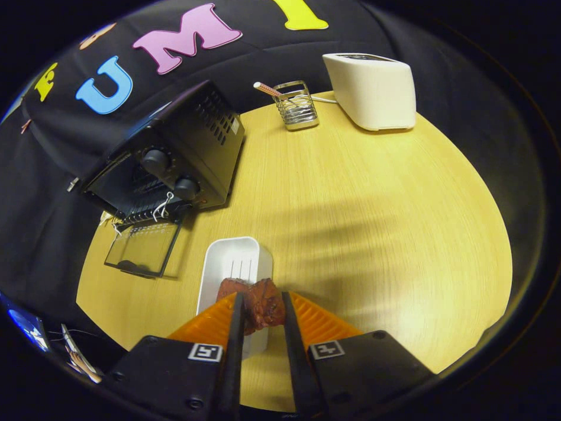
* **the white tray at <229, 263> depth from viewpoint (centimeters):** 23.7
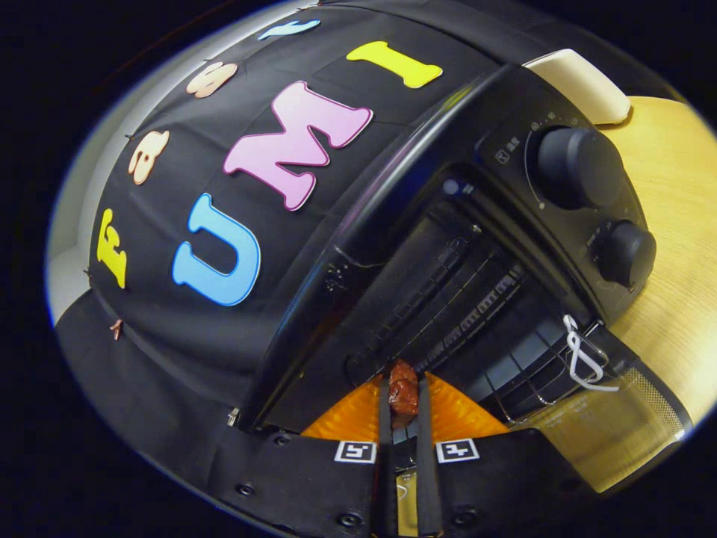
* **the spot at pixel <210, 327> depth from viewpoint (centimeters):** 74.2
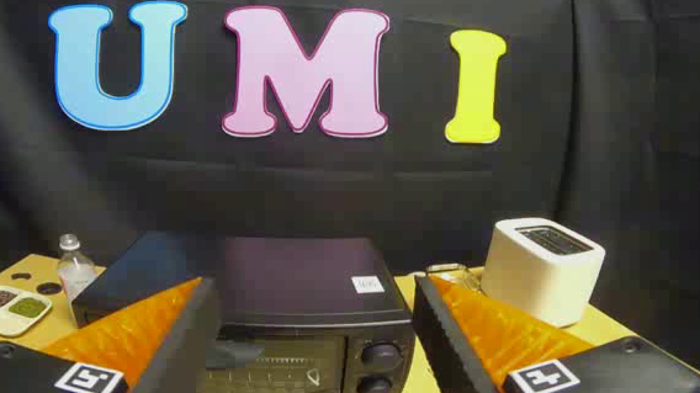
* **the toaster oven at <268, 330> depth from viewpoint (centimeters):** 33.9
